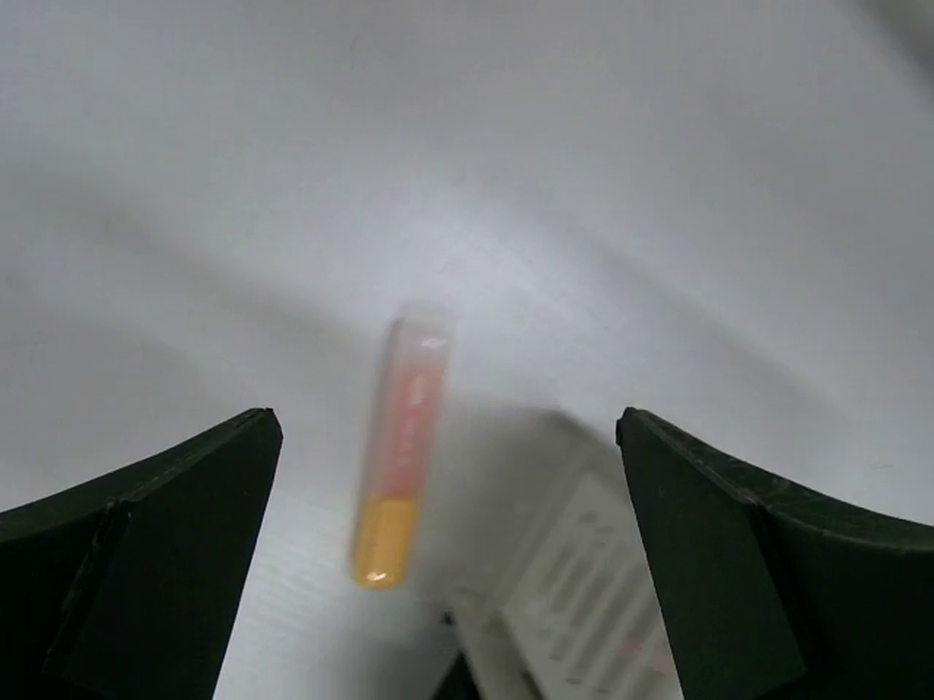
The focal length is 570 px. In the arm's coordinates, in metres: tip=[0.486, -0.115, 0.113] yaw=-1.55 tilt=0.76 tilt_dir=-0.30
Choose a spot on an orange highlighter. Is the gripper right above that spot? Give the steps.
Orange highlighter: at (419, 336)
Going straight down, the gripper lands at: (392, 360)
Offset right in the image ≈ 0.012 m
Offset up in the image ≈ 0.010 m
Image right, in the arm's axes = (cos(yaw), sin(yaw)) = (cos(-1.55), sin(-1.55)) = (0.021, -1.000)
Image up, in the arm's axes = (-sin(yaw), cos(yaw)) = (1.000, 0.021)
Move = offset right × image right + offset up × image up = 0.012 × (0.021, -1.000) + 0.010 × (1.000, 0.021) = (0.010, -0.012) m
New position = tip + move = (0.486, -0.115) + (0.010, -0.012) = (0.496, -0.127) m
Distance to move = √(0.010² + (-0.012)²) = 0.016 m
Lined up (within 0.02 m)? 0.016 < 0.02, so yes
